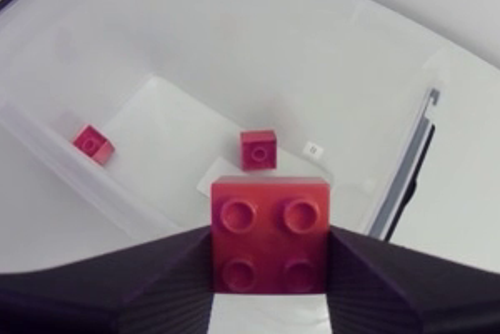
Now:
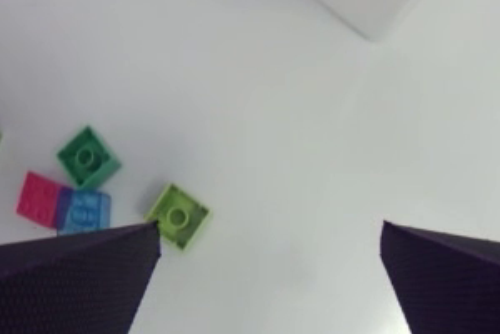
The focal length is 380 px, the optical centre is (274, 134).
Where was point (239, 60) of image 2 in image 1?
hidden
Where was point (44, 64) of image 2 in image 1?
out of view
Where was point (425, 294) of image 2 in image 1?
on the gripper
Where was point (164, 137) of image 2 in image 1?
out of view
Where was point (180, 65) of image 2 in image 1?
hidden
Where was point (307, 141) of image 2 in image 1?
out of view
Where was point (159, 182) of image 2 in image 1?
out of view
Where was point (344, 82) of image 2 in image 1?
out of view
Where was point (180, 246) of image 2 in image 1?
out of view
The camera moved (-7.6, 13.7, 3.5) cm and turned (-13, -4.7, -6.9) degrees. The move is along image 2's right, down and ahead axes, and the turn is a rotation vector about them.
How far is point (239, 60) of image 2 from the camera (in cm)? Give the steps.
Same point in image 1: hidden, so can't triangulate
Depth: about 27.6 cm
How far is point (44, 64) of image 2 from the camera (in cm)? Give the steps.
Same point in image 1: out of view, so can't triangulate
Depth: about 26.5 cm
